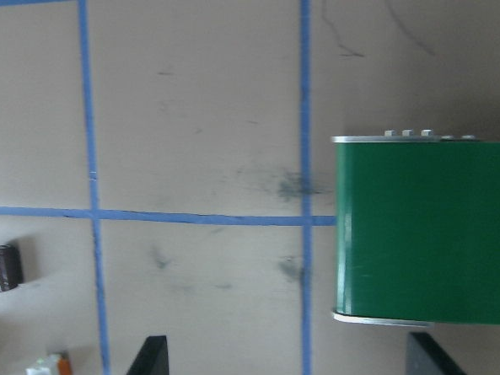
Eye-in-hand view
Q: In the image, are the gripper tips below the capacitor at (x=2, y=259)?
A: yes
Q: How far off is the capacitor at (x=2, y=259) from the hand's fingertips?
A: 43.7 centimetres
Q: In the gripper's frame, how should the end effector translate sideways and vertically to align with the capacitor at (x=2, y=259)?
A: left 31.3 centimetres, down 4.1 centimetres
